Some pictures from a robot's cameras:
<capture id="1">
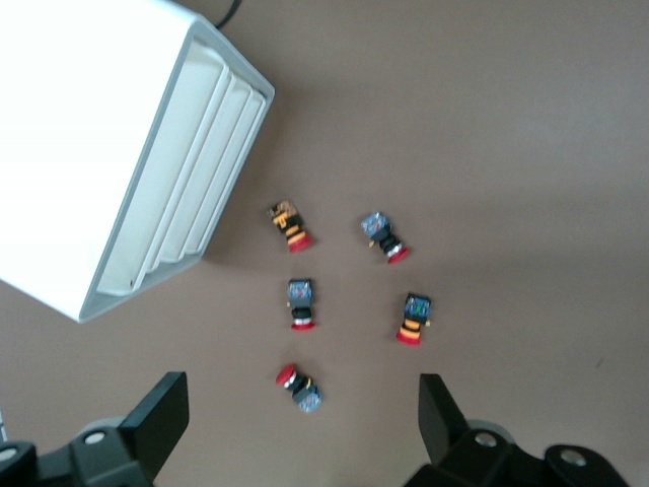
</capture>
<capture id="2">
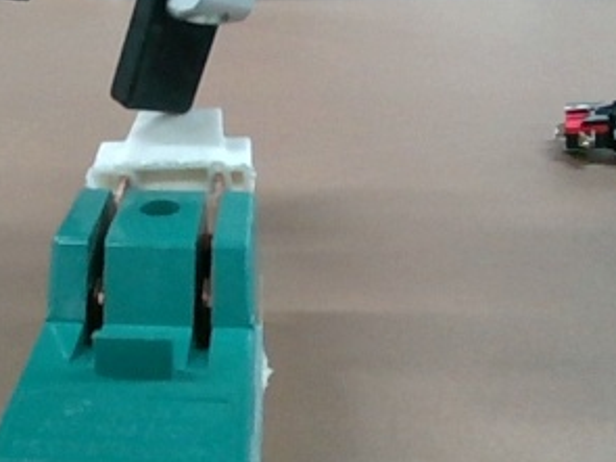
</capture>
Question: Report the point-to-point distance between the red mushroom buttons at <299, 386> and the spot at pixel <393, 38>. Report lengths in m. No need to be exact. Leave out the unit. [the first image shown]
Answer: 0.55

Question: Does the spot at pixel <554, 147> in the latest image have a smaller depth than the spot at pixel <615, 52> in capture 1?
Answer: Yes

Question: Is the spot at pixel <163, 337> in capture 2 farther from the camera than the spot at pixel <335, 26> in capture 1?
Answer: No

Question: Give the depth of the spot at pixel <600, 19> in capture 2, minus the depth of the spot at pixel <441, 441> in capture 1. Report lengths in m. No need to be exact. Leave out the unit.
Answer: 0.49

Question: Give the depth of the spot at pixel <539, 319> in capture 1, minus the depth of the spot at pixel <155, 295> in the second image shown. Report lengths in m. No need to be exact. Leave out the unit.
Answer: 0.45

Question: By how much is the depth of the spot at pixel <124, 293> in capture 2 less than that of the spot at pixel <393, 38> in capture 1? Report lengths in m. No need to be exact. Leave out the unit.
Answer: 0.39

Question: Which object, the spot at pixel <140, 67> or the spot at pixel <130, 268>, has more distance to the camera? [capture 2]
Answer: spot at pixel <140, 67>

